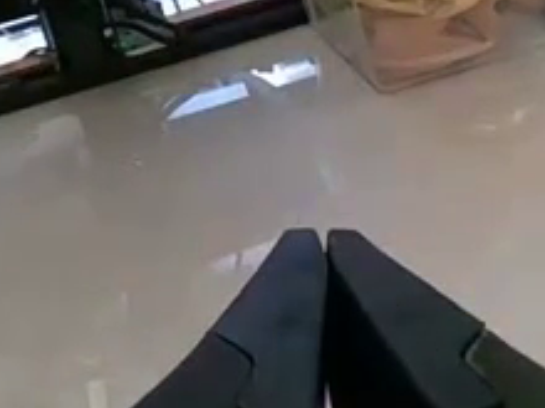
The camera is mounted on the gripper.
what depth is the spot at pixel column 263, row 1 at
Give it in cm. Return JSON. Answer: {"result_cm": 80.2}
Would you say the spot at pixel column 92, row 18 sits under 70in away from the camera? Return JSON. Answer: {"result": true}
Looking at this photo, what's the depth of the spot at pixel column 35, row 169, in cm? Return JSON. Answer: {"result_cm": 61.2}
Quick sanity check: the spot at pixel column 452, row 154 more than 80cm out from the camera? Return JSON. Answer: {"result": false}
